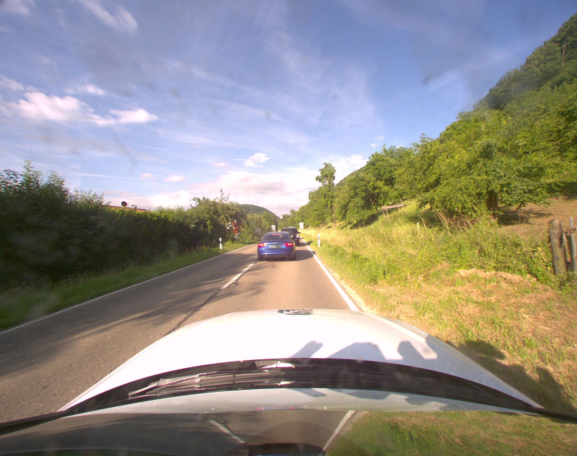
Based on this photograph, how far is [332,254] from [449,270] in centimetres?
578

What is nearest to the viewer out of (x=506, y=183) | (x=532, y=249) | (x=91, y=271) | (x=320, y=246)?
(x=532, y=249)

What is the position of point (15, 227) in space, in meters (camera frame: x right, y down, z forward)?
(-9.22, 0.01, 7.19)

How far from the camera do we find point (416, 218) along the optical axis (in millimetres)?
18430

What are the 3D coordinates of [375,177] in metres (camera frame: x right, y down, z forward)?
(8.94, -5.19, 23.25)

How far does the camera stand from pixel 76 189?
9.56 metres

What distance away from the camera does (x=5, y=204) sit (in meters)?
7.20

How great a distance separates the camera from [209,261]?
10.9m

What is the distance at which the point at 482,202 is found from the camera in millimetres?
9596

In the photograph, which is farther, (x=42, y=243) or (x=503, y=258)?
(x=42, y=243)

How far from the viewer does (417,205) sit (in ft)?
44.1

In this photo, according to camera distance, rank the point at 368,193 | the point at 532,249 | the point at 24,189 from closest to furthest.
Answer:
the point at 532,249, the point at 24,189, the point at 368,193

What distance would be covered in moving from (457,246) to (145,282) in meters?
9.49

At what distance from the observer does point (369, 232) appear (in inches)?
517

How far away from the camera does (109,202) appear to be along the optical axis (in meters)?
10.4

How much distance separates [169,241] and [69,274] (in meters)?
6.81

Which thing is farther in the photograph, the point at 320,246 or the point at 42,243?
the point at 320,246

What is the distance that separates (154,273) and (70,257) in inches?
192

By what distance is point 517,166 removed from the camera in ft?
30.9

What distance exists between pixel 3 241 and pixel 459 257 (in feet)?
46.9

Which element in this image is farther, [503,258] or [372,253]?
[372,253]

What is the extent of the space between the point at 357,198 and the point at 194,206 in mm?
19697

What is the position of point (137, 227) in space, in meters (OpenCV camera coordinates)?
(-9.33, 0.07, 12.99)
